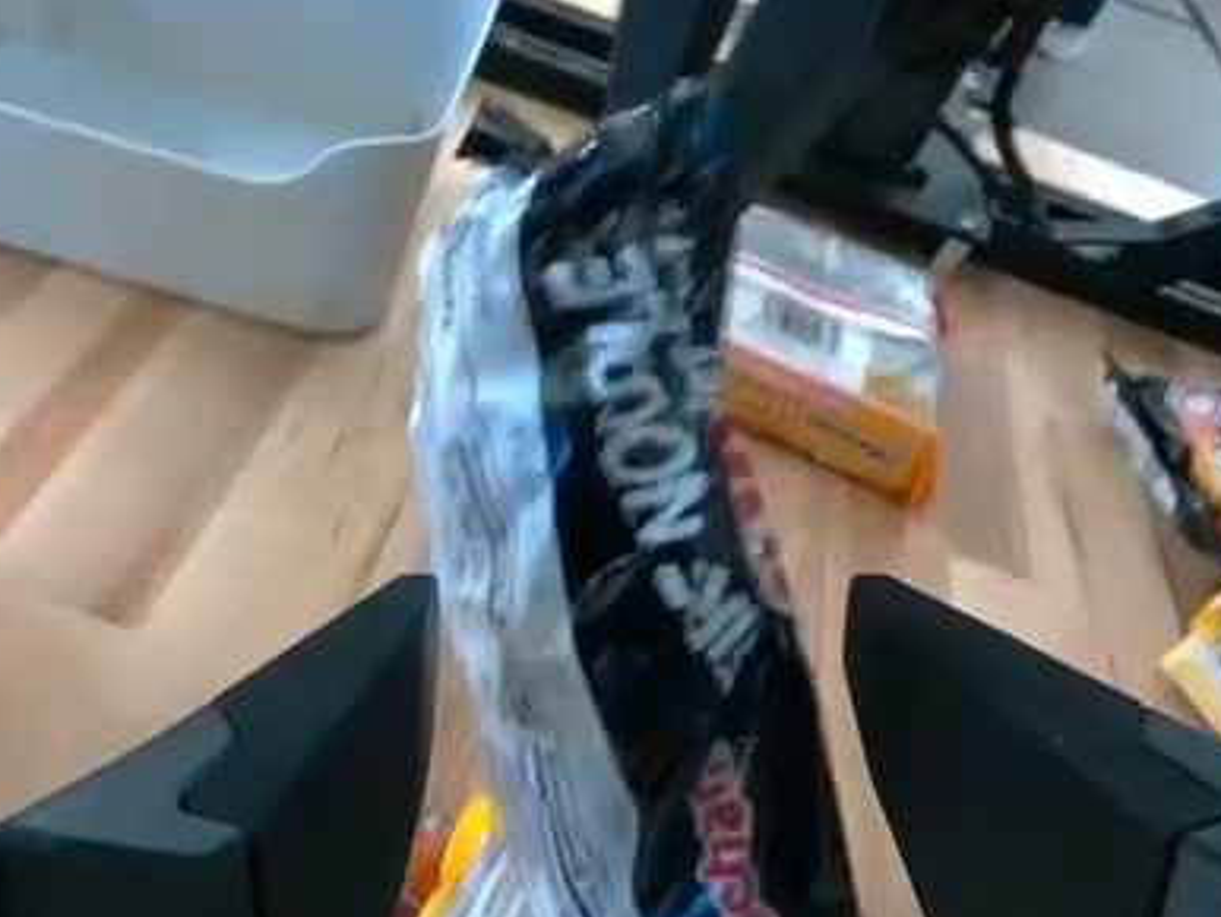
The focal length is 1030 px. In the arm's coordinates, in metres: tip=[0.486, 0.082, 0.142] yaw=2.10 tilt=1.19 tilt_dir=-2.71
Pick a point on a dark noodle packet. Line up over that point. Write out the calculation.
Dark noodle packet: at (637, 507)
Where the gripper would land: (658, 626)
Error right in the picture ~ -0.007 m
Error up in the picture ~ 0.003 m
Picture right, in the arm's axes = (cos(yaw), sin(yaw)) = (cos(2.10), sin(2.10)) = (-0.505, 0.863)
Picture up, in the arm's axes = (-sin(yaw), cos(yaw)) = (-0.863, -0.505)
Move = error right * picture right + error up * picture up = -0.007 * (-0.505, 0.863) + 0.003 * (-0.863, -0.505) = (0.001, -0.008) m
New position = tip + move = (0.486, 0.082) + (0.001, -0.008) = (0.487, 0.074) m
Length of the move = sqrt(0.001**2 + (-0.008)**2) = 0.008 m
Lined up already (within 0.02 m)? 0.008 < 0.02, so yes
